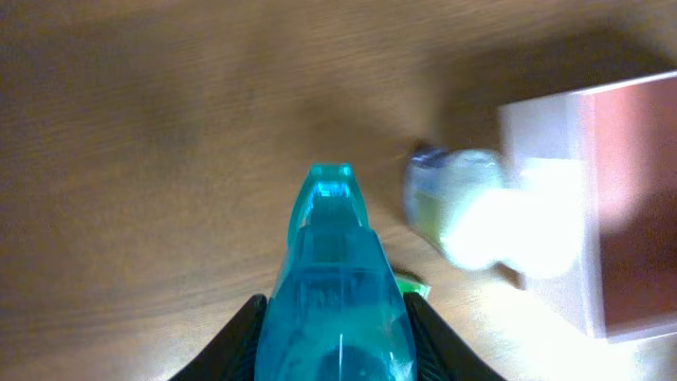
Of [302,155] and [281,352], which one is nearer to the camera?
[281,352]

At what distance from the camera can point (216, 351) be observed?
0.207 ft

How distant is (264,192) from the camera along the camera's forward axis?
0.312 m

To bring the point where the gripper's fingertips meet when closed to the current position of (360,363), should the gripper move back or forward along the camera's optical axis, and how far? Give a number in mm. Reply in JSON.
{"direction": "back", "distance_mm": 22}

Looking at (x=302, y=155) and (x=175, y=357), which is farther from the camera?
(x=175, y=357)

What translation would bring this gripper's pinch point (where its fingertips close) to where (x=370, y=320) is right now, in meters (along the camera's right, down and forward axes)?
(0.008, -0.004, -0.017)

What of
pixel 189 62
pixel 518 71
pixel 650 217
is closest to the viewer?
pixel 189 62

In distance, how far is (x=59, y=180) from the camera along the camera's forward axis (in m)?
0.298

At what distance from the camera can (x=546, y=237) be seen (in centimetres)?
29.2

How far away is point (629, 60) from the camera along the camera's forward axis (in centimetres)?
31.7

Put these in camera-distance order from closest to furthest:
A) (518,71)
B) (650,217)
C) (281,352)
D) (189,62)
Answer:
(281,352), (189,62), (518,71), (650,217)

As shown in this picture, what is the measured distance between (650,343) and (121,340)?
0.546m

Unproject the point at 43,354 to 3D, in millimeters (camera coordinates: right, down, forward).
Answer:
(-280, 154, 321)

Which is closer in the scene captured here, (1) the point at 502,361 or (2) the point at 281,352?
(2) the point at 281,352

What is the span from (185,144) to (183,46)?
0.271 feet

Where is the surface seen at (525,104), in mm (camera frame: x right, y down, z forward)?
(156, -73, 288)

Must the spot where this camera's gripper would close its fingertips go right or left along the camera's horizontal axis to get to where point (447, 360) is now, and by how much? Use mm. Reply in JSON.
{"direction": "right", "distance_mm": 20}

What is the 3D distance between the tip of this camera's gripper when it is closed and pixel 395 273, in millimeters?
248

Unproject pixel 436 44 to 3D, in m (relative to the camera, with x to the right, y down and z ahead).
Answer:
(0.085, -0.129, 0.303)

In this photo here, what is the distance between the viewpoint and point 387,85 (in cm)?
30.5

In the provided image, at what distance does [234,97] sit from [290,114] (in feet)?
0.165

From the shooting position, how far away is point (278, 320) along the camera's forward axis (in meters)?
0.078

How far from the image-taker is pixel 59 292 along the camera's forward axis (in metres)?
0.313

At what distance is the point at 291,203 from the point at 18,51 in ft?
0.840

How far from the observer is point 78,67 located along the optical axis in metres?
0.285

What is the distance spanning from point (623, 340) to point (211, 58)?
0.398m

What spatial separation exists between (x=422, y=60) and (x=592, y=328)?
253 millimetres
